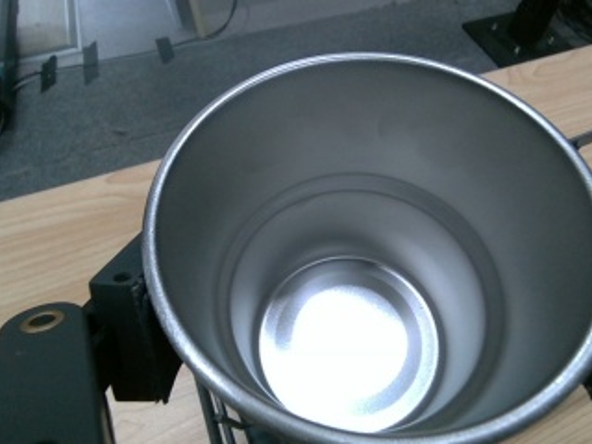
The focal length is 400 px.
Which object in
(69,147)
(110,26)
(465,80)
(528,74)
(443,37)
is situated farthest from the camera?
(110,26)

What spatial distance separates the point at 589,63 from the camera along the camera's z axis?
36.9cm

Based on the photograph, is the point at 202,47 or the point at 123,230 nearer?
the point at 123,230

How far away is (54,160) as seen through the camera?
115.2 cm

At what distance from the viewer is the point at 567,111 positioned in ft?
1.116

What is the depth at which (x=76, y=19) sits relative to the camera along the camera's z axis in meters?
1.483

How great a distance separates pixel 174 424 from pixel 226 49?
4.390ft

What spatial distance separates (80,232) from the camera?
300 mm

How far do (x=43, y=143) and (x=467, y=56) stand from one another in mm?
1331

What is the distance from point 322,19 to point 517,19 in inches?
25.40

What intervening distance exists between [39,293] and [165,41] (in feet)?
4.372

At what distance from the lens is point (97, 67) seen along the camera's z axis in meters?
1.344

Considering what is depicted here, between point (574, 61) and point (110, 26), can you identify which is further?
point (110, 26)

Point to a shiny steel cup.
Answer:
[378, 250]

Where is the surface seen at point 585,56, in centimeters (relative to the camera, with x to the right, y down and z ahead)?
(28.3, -16.2, 37.5)

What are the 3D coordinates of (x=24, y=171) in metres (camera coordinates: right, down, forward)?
(-0.741, -0.140, 1.137)

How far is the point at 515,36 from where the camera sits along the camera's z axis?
4.193 feet

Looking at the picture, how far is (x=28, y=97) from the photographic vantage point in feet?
4.222
